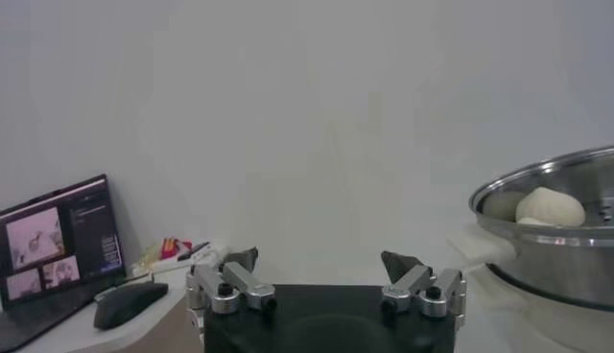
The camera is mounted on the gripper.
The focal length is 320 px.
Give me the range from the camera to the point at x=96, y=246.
The point at x=96, y=246 sits 74.8 centimeters from the camera.
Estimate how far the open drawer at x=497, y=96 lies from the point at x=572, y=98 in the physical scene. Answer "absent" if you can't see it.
absent
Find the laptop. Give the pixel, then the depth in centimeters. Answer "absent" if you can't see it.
x=58, y=240, 76.7 centimeters
